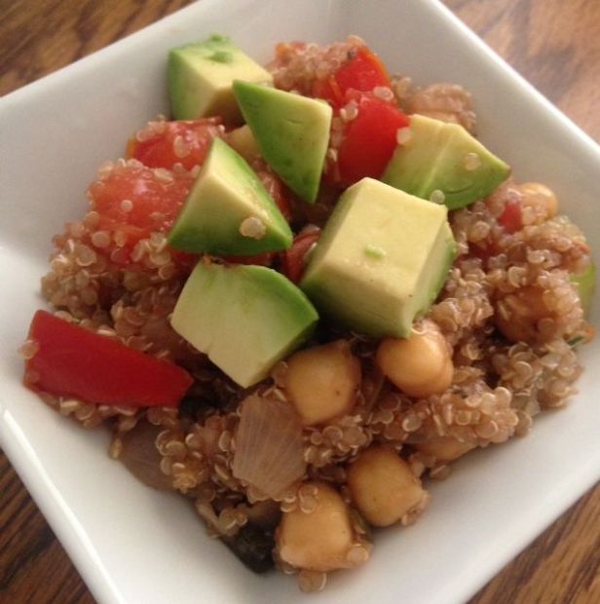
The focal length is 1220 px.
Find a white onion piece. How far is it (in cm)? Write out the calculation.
Pixel: (268, 445)
Opposite edges: (264, 398), (273, 497)
Apparent size = √((273 − 264)² + (497 − 398)²) = 99 px
Real size ≈ 1.5 cm
Depth = focal length × real size / apparent size = 1220 × 1.5 / 99 = 18.5 cm
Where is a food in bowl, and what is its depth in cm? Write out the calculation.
Pixel: (310, 298)
Opposite edges: (25, 357), (586, 244)
Apparent size = √((586 − 25)² + (357 − 244)²) = 572 px
Real size ≈ 9.0 cm
Depth = focal length × real size / apparent size = 1220 × 9.0 / 572 = 19.2 cm
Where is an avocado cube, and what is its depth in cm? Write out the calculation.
Pixel: (380, 260)
Opposite edges: (341, 322), (417, 198)
Apparent size = √((417 − 341)² + (322 − 198)²) = 145 px
Real size ≈ 2.2 cm
Depth = focal length × real size / apparent size = 1220 × 2.2 / 145 = 18.5 cm
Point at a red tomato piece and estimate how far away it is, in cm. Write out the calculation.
Pixel: (99, 367)
Opposite edges: (29, 338), (183, 393)
Apparent size = √((183 − 29)² + (393 − 338)²) = 164 px
Real size ≈ 2.6 cm
Depth = focal length × real size / apparent size = 1220 × 2.6 / 164 = 19.3 cm
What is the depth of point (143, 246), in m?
0.19
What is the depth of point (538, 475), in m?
0.18
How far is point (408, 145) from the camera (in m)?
0.20
